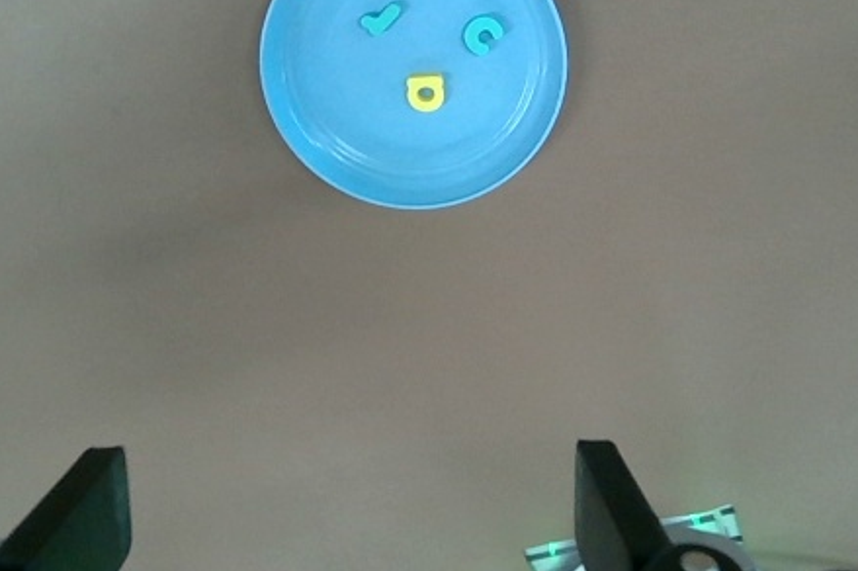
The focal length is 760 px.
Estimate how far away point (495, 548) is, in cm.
71.0
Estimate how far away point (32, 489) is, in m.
0.710
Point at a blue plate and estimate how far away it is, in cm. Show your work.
Position in the image: (343, 137)
Edges: (260, 61), (567, 61)
Span in the image = 567 - 260 = 307 px
Physical span ≈ 19.7 cm
Distance from the camera = focal length * physical span / span in the image = 760 * 19.7 / 307 = 48.8 cm
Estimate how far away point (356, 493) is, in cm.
68.8
